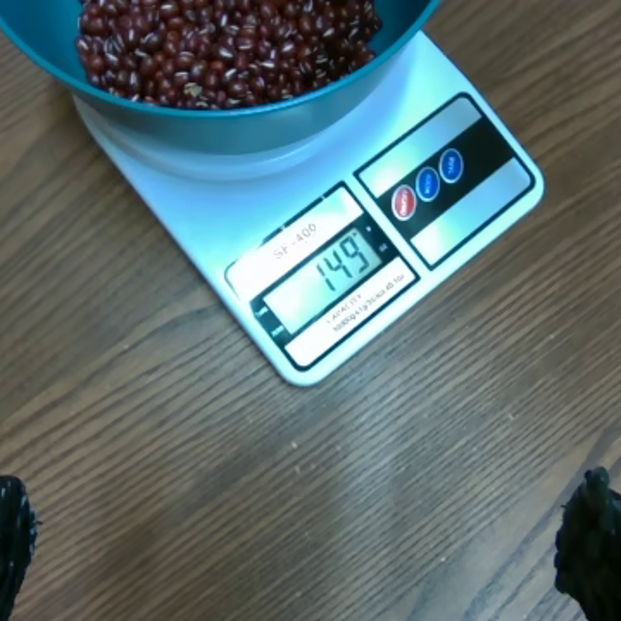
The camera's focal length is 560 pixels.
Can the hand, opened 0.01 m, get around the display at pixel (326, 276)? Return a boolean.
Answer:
false
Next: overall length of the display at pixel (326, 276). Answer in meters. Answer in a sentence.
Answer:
Judging from the image, the display at pixel (326, 276) is about 0.051 m long.
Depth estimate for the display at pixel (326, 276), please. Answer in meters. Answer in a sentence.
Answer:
The depth of the display at pixel (326, 276) is 0.244 m.
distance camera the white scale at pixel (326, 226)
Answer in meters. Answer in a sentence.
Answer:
The white scale at pixel (326, 226) has a depth from the camera of 0.247 m.
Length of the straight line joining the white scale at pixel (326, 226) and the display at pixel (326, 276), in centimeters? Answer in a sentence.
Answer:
In the real scene, the white scale at pixel (326, 226) and the display at pixel (326, 276) are separated by 2.2 cm, point to point.
